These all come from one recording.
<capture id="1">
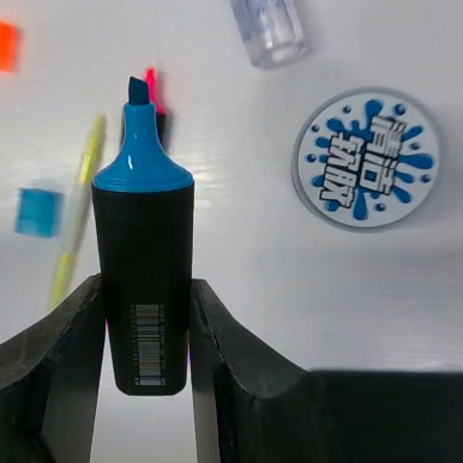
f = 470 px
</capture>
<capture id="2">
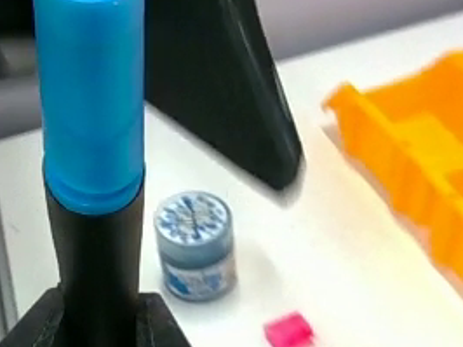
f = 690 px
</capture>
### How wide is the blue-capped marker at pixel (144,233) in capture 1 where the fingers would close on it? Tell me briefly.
I'd say 2.6 centimeters.

